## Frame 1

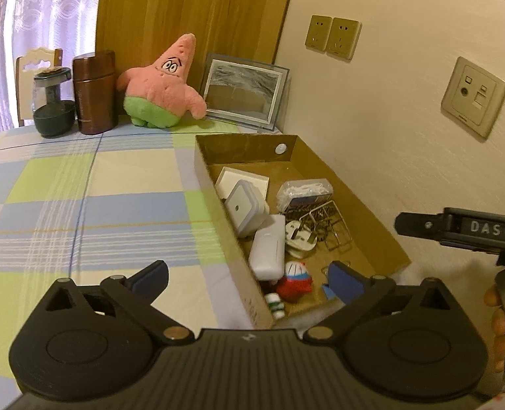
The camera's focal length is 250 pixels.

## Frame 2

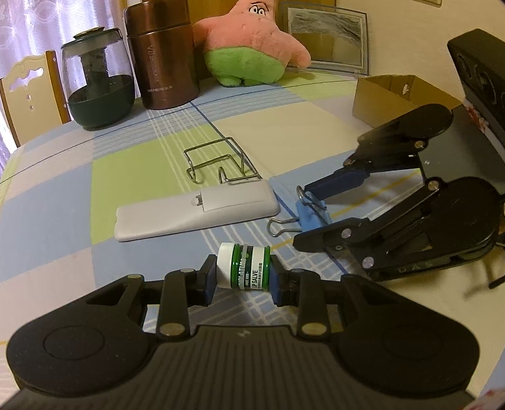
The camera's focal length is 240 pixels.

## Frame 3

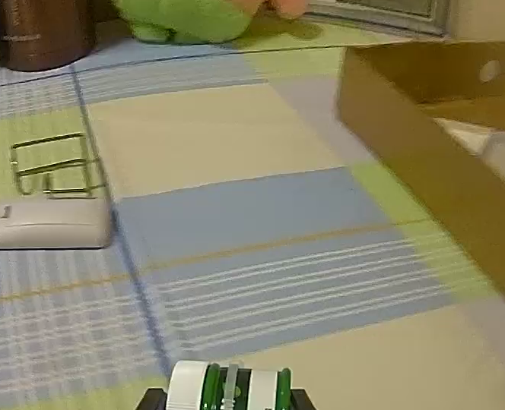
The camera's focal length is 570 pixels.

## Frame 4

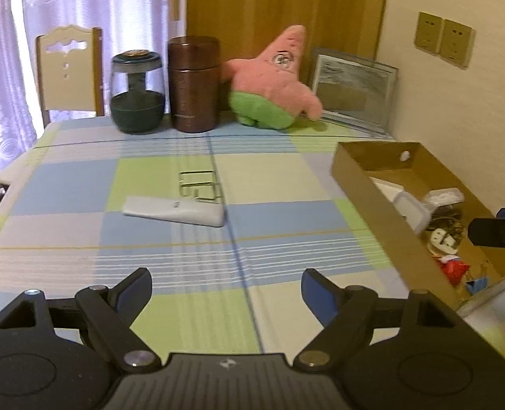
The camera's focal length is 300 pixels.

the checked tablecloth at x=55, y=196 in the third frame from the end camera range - 8.7 in
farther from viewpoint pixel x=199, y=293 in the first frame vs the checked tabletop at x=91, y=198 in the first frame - the checked tabletop at x=91, y=198 in the first frame
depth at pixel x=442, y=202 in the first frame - 10.6 in
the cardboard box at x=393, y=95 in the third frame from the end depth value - 10.0 in
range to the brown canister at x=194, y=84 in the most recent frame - 21.6 in
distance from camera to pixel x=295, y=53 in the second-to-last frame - 23.3 in
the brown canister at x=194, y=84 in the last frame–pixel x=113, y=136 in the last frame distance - 7.9 in
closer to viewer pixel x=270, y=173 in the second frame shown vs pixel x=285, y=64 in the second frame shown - pixel x=270, y=173 in the second frame shown
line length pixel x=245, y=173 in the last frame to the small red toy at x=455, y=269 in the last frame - 14.4 in
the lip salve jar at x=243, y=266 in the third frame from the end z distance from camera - 5.5 in
